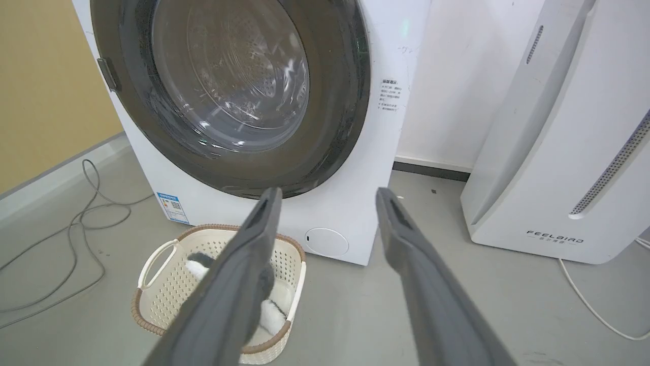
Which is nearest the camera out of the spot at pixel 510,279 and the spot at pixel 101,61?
Comparing how far the spot at pixel 510,279 and the spot at pixel 101,61 are from the camera, the nearer is the spot at pixel 101,61.
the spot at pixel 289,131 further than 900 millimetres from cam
No
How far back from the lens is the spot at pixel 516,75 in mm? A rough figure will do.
The distance from the camera to the spot at pixel 516,75 comes out to 604 millimetres.
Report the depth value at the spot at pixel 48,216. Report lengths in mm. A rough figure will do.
The spot at pixel 48,216 is at a depth of 793 millimetres.
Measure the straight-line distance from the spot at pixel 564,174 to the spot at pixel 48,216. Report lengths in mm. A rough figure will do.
The spot at pixel 564,174 and the spot at pixel 48,216 are 1482 millimetres apart.
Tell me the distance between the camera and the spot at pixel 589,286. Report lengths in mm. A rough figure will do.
The spot at pixel 589,286 appears at a camera distance of 636 millimetres.
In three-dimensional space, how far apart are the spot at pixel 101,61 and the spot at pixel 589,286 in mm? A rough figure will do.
Between the spot at pixel 101,61 and the spot at pixel 589,286, the distance is 1234 millimetres.
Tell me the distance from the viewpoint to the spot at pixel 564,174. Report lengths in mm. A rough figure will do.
The spot at pixel 564,174 appears at a camera distance of 533 millimetres.
